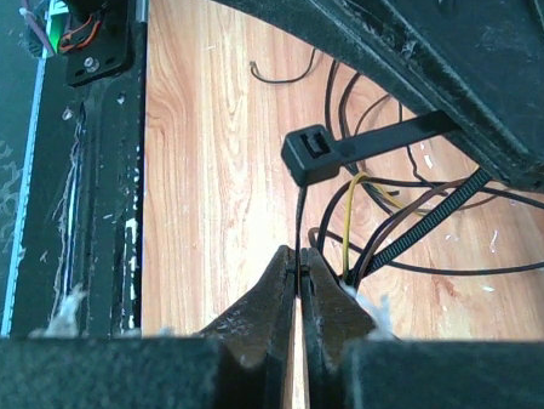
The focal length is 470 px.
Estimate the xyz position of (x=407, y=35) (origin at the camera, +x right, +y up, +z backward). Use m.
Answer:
(0.025, 0.031, -0.083)

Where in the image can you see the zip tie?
[433, 221]

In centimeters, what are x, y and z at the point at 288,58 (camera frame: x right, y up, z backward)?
(1.3, 11.0, -35.5)

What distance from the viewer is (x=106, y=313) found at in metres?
0.354

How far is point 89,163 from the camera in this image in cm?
41.2

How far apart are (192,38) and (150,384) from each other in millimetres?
409

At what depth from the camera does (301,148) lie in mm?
72

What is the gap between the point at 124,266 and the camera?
0.361m

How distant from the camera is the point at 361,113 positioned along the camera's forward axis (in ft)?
1.032

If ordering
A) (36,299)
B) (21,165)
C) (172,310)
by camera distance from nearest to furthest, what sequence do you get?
(172,310) → (36,299) → (21,165)

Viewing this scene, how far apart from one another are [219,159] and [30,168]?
20.2 cm

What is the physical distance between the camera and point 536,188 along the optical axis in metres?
0.083

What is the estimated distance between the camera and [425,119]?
0.089m

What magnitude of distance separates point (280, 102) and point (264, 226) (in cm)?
9.4

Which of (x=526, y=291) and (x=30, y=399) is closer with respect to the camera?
(x=30, y=399)

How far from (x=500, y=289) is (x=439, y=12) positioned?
20.5 cm

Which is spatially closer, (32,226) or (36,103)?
(32,226)

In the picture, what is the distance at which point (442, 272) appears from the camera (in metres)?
0.260
